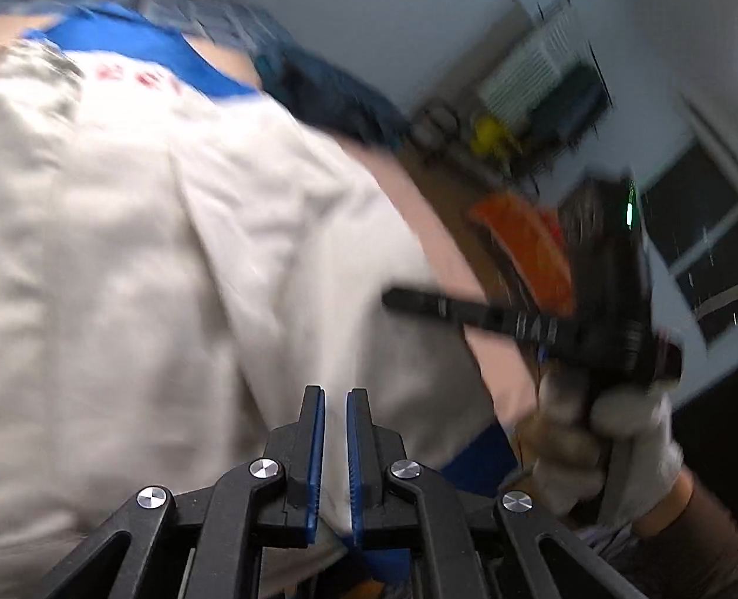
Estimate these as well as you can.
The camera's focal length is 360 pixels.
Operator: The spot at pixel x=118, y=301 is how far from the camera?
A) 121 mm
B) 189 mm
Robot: B) 189 mm
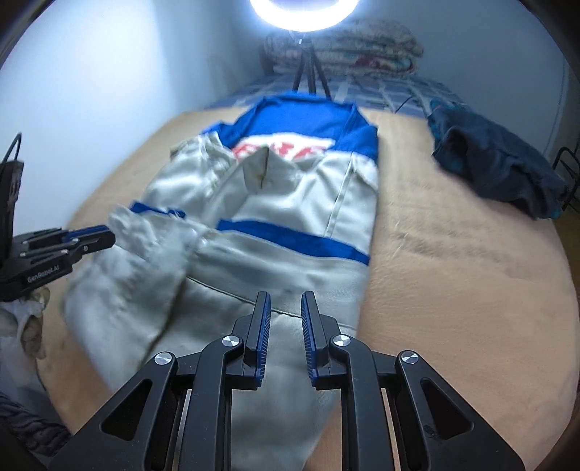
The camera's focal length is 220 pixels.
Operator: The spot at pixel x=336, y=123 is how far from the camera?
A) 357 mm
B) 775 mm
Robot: A) 357 mm
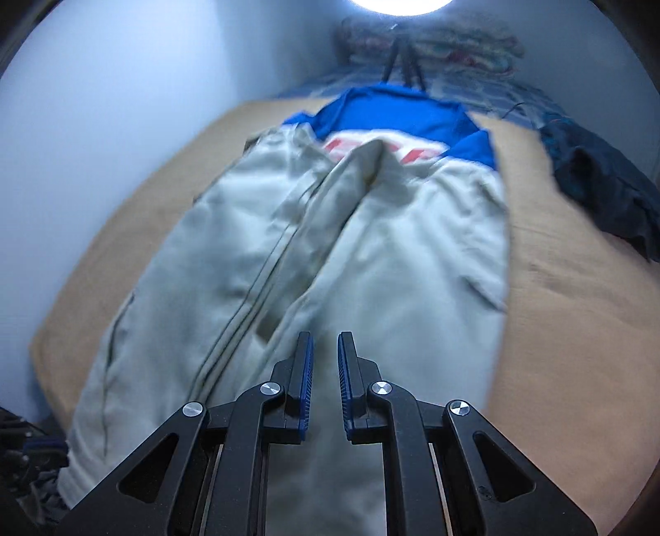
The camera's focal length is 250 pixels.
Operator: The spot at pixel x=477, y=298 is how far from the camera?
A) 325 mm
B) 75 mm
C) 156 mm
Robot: C) 156 mm
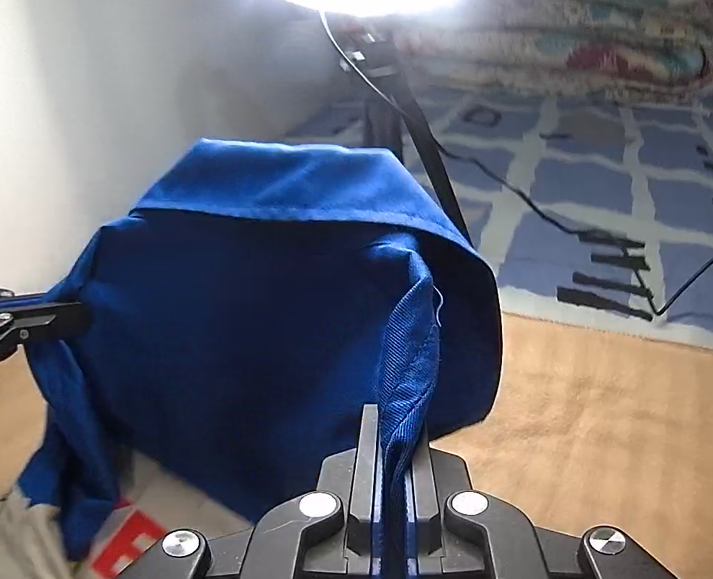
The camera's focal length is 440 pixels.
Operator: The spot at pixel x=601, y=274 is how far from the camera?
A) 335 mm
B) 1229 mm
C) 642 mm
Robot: A) 335 mm
